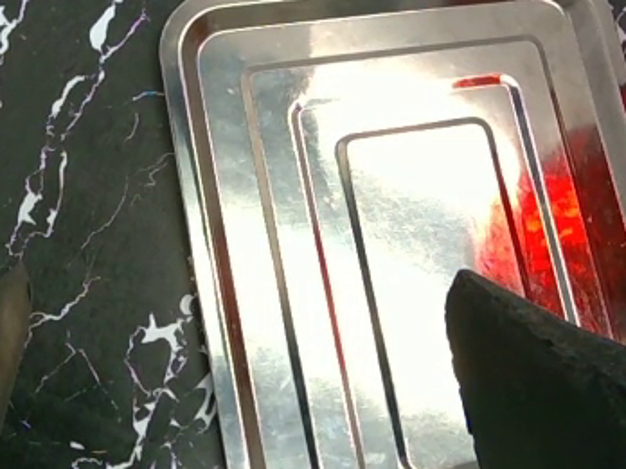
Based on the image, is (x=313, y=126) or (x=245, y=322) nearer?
(x=245, y=322)

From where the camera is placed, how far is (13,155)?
33.3 centimetres

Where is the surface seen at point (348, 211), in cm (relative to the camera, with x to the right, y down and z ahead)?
(1.8, -1.2, 36.8)

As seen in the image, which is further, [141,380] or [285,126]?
[285,126]

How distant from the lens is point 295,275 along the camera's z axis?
356mm

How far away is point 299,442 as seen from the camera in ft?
1.131

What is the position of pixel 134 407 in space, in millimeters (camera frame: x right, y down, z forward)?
(-85, 81, 330)

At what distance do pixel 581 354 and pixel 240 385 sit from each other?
0.845 ft

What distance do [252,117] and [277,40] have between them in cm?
4.6

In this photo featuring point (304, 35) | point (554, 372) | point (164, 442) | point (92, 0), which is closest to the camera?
point (554, 372)

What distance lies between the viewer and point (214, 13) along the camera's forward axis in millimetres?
362

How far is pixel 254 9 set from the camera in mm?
367

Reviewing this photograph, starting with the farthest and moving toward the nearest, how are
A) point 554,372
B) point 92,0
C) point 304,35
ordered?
1. point 304,35
2. point 92,0
3. point 554,372

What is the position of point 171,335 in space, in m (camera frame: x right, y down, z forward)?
(-0.068, 0.048, 0.339)

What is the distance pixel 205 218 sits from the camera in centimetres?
34.6

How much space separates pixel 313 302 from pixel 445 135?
0.117m

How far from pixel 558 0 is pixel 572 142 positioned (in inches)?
3.33

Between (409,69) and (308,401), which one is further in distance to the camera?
(409,69)

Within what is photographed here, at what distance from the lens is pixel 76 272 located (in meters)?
0.332

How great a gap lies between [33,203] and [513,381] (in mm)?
275

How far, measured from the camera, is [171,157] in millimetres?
351

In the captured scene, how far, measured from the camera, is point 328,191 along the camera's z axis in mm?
367

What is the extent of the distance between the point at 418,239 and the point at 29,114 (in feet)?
0.684
